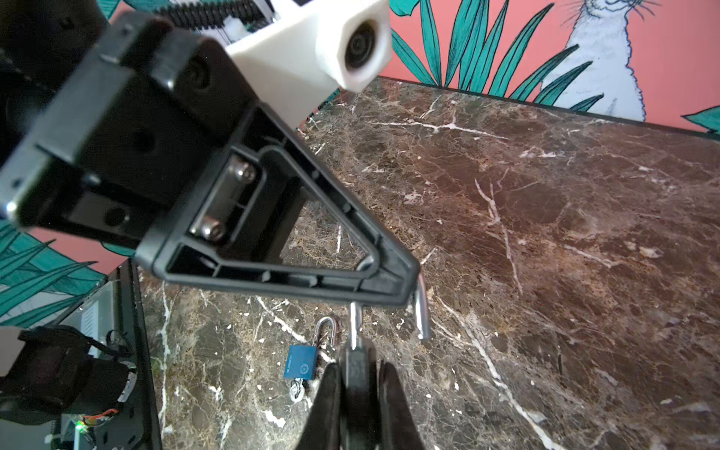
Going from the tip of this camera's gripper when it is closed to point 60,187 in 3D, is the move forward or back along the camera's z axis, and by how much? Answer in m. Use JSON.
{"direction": "back", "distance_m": 0.029}

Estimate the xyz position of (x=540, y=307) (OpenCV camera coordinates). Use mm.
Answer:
(191, 72, 262)

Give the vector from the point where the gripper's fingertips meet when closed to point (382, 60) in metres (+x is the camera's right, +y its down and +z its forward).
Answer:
(0.014, -0.133, 0.034)

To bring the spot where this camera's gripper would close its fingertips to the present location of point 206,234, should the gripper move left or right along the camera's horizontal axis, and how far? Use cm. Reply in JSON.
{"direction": "left", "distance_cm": 4.8}

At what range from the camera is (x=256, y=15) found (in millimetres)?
128

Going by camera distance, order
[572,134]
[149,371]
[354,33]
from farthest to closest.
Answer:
1. [149,371]
2. [572,134]
3. [354,33]

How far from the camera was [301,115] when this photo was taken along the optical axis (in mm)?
135

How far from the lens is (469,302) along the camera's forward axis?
0.946ft

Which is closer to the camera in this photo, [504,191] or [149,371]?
[504,191]

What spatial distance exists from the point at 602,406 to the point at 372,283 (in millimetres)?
266

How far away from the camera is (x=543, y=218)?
1.020 ft

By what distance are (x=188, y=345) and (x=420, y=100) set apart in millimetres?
598

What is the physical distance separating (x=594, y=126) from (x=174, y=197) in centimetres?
49.6

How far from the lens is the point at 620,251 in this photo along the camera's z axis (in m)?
0.26

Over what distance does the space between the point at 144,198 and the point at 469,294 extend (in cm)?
30.1

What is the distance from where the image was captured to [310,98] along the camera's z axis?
13.0 cm

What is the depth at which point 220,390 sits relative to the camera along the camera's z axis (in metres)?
0.34

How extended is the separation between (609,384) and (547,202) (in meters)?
0.19

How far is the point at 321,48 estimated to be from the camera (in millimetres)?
111

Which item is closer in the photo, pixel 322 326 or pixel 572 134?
pixel 322 326

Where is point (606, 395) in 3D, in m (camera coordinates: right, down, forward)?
(0.211, 0.128, 0.212)

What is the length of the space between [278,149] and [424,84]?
23.47 inches

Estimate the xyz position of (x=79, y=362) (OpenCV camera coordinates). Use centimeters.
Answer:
(-35.3, 15.2, 31.9)

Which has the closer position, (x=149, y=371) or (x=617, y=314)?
(x=617, y=314)

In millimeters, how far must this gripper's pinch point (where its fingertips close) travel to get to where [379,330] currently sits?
221

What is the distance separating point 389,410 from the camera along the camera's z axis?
0.208 feet

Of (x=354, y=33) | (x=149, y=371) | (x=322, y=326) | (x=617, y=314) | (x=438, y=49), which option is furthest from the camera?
(x=438, y=49)
